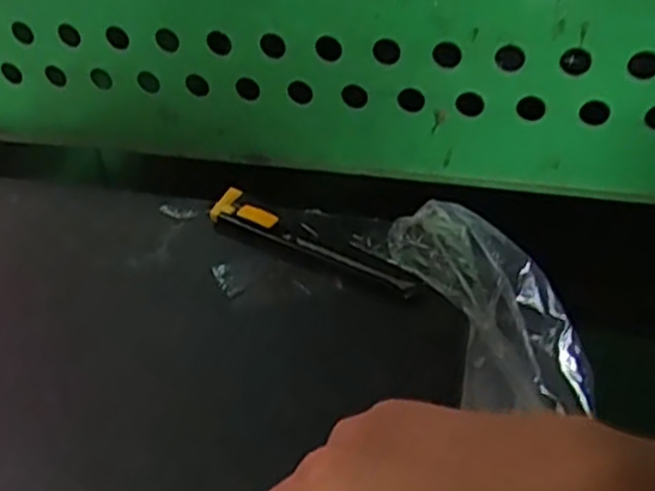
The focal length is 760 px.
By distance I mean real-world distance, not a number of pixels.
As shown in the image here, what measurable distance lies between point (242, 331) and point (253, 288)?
0.037 metres

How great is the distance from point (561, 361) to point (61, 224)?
0.408 metres

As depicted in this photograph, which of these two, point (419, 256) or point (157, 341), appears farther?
point (419, 256)

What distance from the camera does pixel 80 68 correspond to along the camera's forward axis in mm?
711

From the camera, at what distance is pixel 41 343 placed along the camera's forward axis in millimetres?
467

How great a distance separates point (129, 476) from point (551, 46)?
43.7cm

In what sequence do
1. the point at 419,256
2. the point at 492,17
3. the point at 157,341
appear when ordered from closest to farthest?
the point at 157,341, the point at 419,256, the point at 492,17

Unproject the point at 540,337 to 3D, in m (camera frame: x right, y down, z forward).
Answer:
(0.172, 0.074, 0.621)

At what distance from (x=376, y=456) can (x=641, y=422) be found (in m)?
1.151

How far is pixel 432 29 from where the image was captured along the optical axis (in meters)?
0.588

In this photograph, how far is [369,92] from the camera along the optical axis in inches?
25.57

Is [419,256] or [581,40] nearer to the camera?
[419,256]

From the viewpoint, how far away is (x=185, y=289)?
49.8 cm

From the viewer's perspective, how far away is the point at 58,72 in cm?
72.1

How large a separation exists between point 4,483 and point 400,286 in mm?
253

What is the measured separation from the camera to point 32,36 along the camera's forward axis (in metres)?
0.700

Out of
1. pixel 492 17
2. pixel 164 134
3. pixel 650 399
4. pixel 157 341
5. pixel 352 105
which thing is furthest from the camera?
pixel 650 399

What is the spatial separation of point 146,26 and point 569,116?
1.209 feet

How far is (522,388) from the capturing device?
498mm

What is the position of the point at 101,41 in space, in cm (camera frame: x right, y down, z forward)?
(-20.5, -18.5, 68.4)

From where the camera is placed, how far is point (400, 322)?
0.477m

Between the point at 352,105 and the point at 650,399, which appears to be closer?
the point at 352,105

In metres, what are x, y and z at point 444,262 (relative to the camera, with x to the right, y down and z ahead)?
(0.077, 0.011, 0.506)
